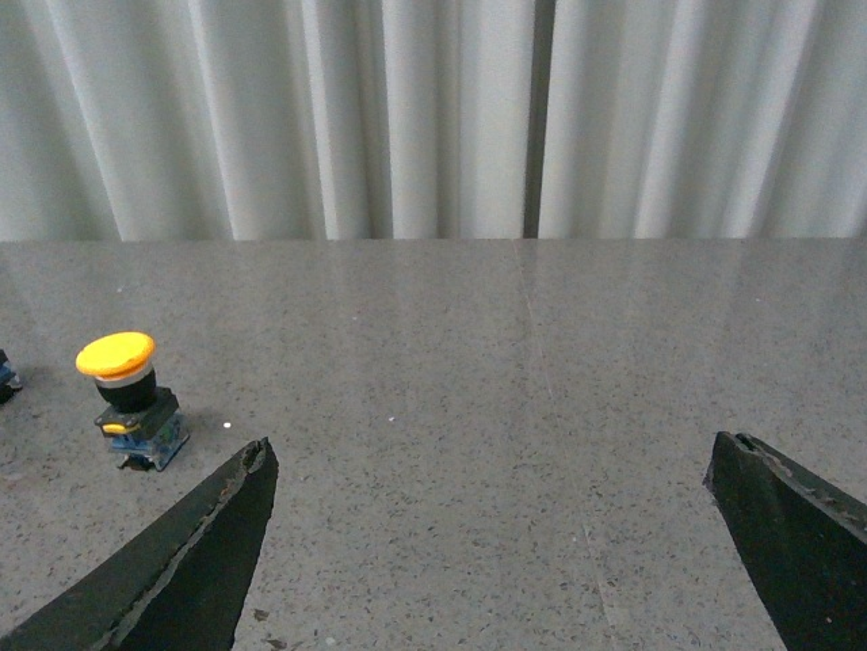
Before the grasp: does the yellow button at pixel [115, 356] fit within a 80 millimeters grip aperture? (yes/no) Yes
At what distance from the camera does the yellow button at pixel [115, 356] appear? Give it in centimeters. About 29.1 centimeters
